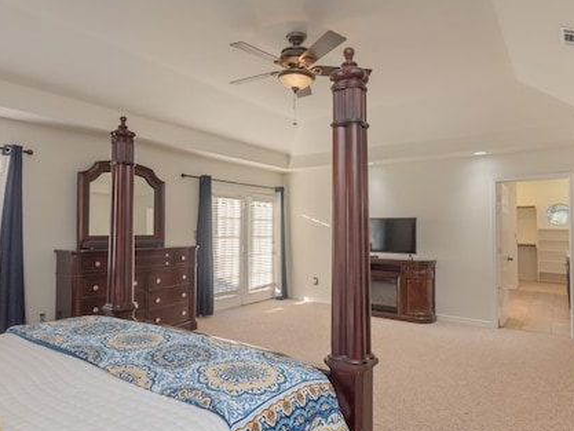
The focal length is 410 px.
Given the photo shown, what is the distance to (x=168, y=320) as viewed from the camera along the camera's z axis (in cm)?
492

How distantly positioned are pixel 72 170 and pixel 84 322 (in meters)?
2.63

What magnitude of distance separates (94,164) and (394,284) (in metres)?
4.24

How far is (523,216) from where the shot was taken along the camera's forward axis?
978 centimetres

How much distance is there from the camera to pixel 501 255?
556cm

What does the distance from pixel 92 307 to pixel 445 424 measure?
135 inches

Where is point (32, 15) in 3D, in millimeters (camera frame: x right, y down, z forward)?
(-1880, -1470, 3099)

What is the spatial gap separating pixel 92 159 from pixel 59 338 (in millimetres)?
3088

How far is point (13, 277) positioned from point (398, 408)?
11.9 feet

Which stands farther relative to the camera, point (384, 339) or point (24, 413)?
point (384, 339)

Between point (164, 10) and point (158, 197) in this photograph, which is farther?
point (158, 197)

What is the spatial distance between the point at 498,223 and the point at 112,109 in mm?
4946

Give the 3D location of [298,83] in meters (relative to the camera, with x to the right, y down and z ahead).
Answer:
(0.09, -1.02, 3.23)

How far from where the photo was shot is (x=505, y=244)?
6454mm

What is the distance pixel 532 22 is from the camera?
9.59 feet

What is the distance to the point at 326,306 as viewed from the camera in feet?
21.9

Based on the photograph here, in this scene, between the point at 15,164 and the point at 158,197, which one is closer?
the point at 15,164

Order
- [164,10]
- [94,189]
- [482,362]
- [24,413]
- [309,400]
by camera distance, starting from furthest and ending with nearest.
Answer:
[94,189] > [482,362] > [164,10] > [309,400] > [24,413]

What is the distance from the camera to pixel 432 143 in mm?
5526

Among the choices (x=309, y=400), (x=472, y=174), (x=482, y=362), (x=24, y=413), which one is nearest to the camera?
(x=24, y=413)

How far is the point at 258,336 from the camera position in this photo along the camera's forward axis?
4.89m

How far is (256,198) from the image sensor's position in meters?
7.08

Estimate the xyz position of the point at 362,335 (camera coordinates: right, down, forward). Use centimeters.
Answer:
(33, 53, 181)
